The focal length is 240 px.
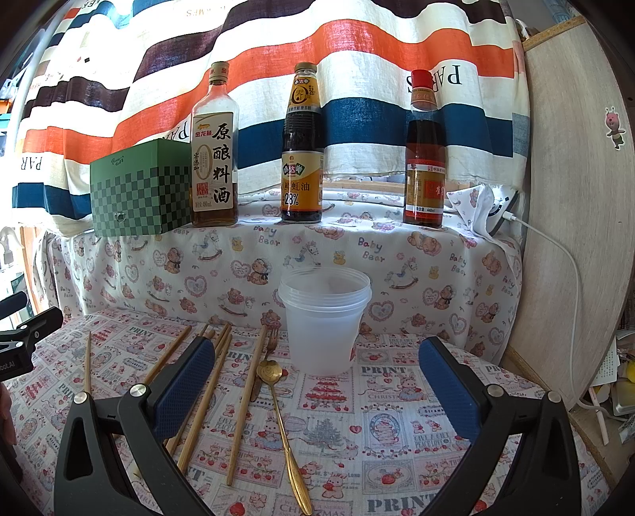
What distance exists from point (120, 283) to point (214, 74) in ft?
1.224

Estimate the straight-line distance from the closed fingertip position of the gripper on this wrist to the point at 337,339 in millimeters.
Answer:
112

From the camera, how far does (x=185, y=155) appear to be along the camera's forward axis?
30.8 centimetres

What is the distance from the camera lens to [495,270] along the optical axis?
0.291 metres

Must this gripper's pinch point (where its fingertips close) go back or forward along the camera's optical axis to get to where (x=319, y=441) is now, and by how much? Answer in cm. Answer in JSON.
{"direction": "forward", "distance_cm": 3.8}

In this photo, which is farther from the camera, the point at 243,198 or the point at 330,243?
the point at 243,198

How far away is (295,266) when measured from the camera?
30.6 centimetres

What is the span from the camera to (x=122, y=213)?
270 mm

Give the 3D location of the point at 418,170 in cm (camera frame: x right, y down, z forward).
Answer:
(14.1, -13.7, 30.4)

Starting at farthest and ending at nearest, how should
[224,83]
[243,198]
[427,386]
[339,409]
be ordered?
[243,198] > [224,83] > [427,386] > [339,409]

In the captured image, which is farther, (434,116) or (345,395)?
(434,116)

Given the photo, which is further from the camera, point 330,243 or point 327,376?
point 330,243

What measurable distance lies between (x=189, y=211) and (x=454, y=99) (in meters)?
0.435

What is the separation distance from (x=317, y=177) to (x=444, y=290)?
0.239 meters

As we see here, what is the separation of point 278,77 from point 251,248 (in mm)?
274

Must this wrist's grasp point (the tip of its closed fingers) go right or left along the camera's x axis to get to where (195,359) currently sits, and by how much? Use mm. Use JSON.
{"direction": "left", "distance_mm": 49}

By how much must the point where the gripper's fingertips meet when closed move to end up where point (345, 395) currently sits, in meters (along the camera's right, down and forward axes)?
(0.027, 0.094, 0.093)

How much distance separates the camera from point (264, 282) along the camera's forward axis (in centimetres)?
32.1

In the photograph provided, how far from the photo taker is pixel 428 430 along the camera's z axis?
16.9cm

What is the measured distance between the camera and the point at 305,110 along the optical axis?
0.915ft

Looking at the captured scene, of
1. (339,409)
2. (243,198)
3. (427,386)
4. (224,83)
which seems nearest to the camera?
(339,409)

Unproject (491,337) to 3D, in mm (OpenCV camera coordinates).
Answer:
(297, 120, 327)

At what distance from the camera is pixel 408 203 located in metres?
0.331

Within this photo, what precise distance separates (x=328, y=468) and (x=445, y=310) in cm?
27.0

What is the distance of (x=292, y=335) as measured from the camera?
0.825 ft

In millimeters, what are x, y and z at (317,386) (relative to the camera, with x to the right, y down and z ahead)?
(-1, 125, 236)

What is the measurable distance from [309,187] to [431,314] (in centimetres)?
24.8
